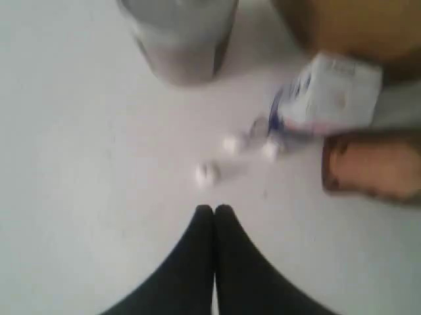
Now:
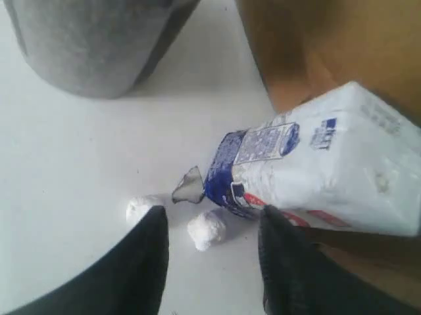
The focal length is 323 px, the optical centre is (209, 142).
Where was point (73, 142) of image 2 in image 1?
[188, 114]
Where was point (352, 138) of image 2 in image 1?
[317, 79]
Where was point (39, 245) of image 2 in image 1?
[184, 168]
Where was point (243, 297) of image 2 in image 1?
[307, 188]
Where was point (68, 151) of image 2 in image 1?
[187, 119]
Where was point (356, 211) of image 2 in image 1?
[329, 117]
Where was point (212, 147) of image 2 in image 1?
[270, 98]
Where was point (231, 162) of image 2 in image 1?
[276, 106]
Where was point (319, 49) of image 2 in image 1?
[315, 22]
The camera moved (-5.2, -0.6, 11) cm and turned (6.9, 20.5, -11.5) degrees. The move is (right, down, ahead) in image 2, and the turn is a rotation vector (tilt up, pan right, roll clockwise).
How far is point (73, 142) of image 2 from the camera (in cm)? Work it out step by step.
Same point in image 1: (188, 114)
Lens distortion: small
Without the rotation = (188, 114) rotated by (-6.9, -20.5, 11.5) degrees = (68, 136)
Shift in y = 136 - 142 = -6 px, too small to triangulate
Estimated depth ≈ 17.1 cm
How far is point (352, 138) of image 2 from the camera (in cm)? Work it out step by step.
Same point in image 1: (317, 79)
Lens distortion: small
Without the rotation = (317, 79) rotated by (-6.9, -20.5, 11.5) degrees = (203, 131)
Shift in x = 203 - 352 = -149 px
Pixels from centre = 203 - 209 = -6 px
Depth = (focal length · move right - pixels from centre · move ahead) / shift = (323 · (-5.2) - (-6) · 11) / (-149) = (-1679.6 - (-66)) / (-149) = -1613.6 / (-149) = 10.8 cm
